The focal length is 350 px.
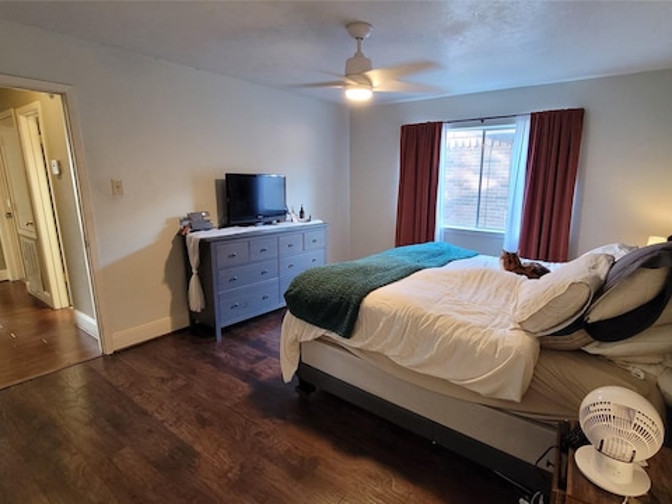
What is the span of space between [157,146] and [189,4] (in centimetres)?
140

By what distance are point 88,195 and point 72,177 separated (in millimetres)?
353

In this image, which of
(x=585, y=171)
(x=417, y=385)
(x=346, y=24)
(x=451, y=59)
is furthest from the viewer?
(x=585, y=171)

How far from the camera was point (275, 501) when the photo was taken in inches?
62.9

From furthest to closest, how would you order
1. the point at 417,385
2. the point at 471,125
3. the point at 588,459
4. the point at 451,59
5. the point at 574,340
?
1. the point at 471,125
2. the point at 451,59
3. the point at 417,385
4. the point at 574,340
5. the point at 588,459

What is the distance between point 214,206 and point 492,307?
2783 mm

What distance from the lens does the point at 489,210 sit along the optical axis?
3.86 metres

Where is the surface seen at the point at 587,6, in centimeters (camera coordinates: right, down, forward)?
(136, -132, 179)

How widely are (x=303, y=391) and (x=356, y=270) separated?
0.90 m

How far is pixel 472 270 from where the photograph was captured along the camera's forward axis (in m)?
2.38

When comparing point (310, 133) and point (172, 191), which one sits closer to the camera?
point (172, 191)

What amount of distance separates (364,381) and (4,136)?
4.72m

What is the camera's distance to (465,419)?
5.45 ft

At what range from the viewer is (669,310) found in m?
1.26

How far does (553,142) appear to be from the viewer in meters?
3.25

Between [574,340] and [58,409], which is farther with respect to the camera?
[58,409]

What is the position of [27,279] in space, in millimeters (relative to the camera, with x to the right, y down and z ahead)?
(-3751, 334, 4478)

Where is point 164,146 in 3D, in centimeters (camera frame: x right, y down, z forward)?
(-149, -93, 314)

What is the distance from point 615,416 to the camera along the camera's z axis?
94 centimetres

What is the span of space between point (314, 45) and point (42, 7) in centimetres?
159

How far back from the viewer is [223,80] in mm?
3433

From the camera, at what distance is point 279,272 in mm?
3680

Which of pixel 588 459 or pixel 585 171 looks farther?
pixel 585 171
